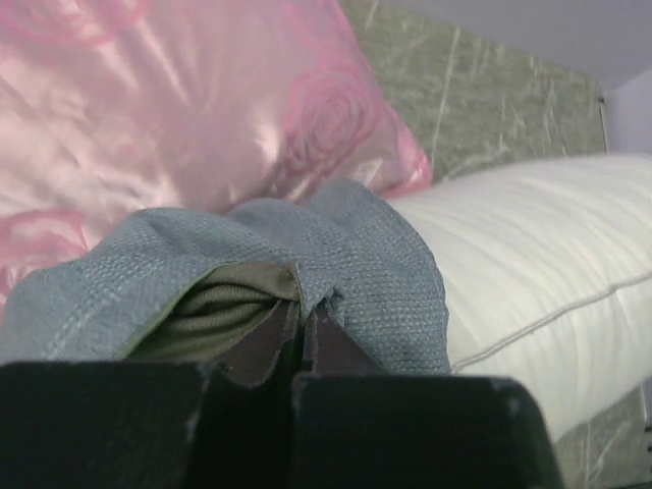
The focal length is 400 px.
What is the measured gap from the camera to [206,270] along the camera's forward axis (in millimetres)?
131

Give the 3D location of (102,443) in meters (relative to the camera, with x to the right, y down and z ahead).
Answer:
(-0.017, 0.015, 0.030)

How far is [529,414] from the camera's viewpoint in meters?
0.032

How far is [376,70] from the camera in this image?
564 millimetres

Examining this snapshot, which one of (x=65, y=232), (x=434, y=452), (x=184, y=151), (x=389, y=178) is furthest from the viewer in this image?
(x=389, y=178)

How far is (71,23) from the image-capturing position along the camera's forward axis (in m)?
0.264

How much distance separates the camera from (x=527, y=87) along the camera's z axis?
0.678m

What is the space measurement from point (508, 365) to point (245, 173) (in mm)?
250

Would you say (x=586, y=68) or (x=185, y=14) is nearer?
(x=185, y=14)

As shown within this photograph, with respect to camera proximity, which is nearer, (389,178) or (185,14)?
(185,14)

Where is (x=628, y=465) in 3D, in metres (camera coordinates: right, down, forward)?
(0.460, 0.331, 0.600)

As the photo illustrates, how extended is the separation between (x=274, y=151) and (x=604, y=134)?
710mm

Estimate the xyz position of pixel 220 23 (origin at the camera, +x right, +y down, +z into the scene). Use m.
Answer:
(-0.082, -0.176, 0.311)

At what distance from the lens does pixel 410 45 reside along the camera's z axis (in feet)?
1.954

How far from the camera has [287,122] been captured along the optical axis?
13.93 inches

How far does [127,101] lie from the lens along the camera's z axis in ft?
0.911

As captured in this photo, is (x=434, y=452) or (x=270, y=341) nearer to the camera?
(x=434, y=452)

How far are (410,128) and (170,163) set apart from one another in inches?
14.62

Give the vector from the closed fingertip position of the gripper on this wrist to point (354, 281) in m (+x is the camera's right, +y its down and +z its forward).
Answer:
(0.016, -0.006, -0.011)

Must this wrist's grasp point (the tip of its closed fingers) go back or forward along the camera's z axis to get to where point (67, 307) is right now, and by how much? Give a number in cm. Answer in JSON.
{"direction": "back", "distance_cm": 2.5}

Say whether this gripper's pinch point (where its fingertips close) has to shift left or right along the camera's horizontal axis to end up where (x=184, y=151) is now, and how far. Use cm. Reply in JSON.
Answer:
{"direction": "left", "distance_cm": 10.1}

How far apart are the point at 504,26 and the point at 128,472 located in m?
0.782

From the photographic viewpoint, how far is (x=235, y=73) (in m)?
0.320

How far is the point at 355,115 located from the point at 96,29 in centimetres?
23.3

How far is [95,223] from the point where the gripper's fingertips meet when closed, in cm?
20.3

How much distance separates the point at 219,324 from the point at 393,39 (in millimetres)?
577

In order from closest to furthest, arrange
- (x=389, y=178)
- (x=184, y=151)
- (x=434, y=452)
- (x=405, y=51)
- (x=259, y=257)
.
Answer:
(x=434, y=452), (x=259, y=257), (x=184, y=151), (x=389, y=178), (x=405, y=51)
